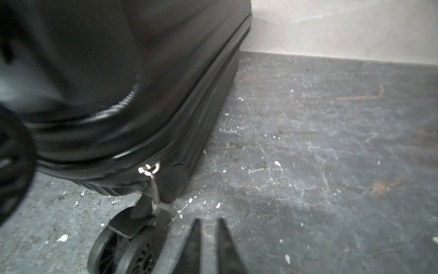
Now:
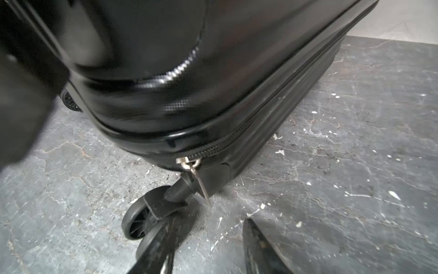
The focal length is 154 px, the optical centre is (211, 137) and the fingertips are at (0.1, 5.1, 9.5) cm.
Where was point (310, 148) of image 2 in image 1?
[225, 143]
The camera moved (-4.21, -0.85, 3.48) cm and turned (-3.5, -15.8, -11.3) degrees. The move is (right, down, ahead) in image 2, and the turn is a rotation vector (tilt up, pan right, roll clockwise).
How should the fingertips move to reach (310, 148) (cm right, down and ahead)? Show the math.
Match in image 1: (225, 143)
Lens distortion: small
Without the rotation = (225, 143) rotated by (3.5, 15.8, 11.3) degrees = (269, 141)
Shift in x = 269 - 310 = -41 px
Pixels from centre = 269 - 211 = 58 px
Depth = (focal length * move right - pixels from centre * move ahead) / shift = (154 * (-4.21) - 58 * 3.48) / (-41) = (-648.34 - 201.84) / (-41) = -850.18 / (-41) = 20.7 cm
Right of the camera = (x - centre x) * depth / focal length = (310 - 211) * 20.7 / 154 = 13.3 cm
Down from the camera = (y - centre y) * depth / focal length = (148 - 137) * 20.7 / 154 = 1.5 cm
From the fingertips = (right, down, depth) - fingertips = (13.3, 1.5, 20.7) - (0.1, 5.1, 9.5) = (13.2, -3.6, 11.2) cm
Between the fingers? no
